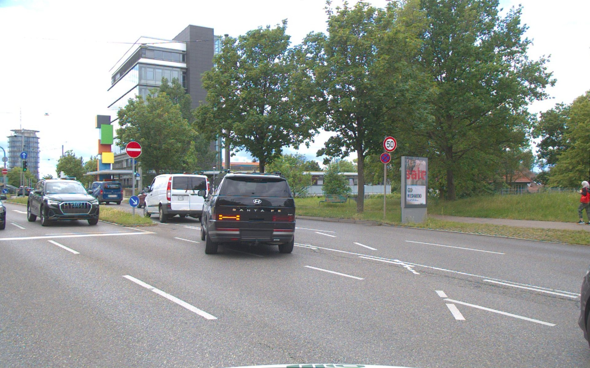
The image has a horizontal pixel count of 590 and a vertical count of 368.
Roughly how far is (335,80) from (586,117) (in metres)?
40.0

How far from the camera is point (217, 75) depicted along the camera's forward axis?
86.2 feet

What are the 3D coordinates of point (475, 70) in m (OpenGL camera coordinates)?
(8.72, 5.22, -24.66)

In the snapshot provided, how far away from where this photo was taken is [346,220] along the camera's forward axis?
21.0 meters

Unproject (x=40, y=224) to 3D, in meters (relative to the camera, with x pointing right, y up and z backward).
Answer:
(-9.96, -1.57, -19.06)

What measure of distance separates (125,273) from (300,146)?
24.1 m

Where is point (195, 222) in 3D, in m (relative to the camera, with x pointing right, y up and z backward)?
(-4.32, -1.65, -20.61)

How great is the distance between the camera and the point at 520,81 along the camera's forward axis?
26.8 meters

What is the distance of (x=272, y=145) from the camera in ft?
91.4

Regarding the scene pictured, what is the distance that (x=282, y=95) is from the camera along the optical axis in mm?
26624

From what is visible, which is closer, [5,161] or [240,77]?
[240,77]

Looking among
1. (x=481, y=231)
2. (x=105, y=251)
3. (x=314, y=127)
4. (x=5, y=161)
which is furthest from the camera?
(x=5, y=161)

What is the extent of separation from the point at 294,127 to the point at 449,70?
868 cm

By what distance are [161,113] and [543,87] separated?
27.9 metres

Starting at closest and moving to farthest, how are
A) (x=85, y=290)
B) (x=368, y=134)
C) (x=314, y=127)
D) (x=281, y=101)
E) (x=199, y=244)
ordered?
(x=85, y=290), (x=199, y=244), (x=368, y=134), (x=314, y=127), (x=281, y=101)

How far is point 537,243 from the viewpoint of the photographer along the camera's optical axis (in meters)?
13.7

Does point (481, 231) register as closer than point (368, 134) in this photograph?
Yes

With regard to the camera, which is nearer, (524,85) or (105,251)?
(105,251)

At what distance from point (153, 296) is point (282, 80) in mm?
21098

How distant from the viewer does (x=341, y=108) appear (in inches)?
811

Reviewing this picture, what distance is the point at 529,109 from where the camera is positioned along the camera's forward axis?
82.6ft

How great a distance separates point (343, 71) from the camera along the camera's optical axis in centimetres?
2149

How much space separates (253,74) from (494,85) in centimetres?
1296
